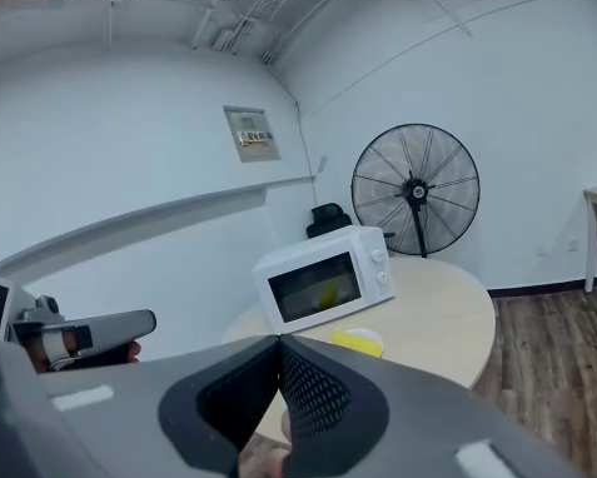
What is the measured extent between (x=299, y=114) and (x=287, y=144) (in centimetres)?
50.2

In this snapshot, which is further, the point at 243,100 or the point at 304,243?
the point at 243,100

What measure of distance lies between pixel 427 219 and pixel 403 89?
109.5 cm

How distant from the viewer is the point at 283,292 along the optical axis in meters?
0.58

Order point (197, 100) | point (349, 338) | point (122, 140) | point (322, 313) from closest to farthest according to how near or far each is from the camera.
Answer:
point (349, 338) < point (322, 313) < point (122, 140) < point (197, 100)

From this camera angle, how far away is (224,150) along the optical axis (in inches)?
51.92

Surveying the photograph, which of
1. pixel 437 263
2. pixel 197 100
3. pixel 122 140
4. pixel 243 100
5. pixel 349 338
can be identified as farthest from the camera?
pixel 243 100

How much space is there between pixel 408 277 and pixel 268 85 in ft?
7.34

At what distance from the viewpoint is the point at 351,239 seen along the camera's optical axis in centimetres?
58.4

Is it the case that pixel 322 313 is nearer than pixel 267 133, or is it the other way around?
pixel 322 313

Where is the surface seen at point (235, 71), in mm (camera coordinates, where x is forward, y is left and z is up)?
(1479, 589, 1684)

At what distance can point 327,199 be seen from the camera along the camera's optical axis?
6.592 feet

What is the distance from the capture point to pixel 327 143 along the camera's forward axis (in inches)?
72.36

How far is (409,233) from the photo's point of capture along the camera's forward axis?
1161 mm

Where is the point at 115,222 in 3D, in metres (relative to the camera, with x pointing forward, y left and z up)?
(0.864, 1.116, 0.114)

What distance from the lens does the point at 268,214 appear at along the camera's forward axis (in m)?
1.67

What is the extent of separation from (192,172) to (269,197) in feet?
2.24

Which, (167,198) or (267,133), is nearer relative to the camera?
(167,198)

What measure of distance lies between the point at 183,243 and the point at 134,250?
0.33 metres

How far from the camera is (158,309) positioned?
0.98 meters

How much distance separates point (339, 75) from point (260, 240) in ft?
5.75

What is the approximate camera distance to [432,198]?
3.358ft

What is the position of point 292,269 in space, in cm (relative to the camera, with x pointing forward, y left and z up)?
(57.7, 1.9, -9.5)
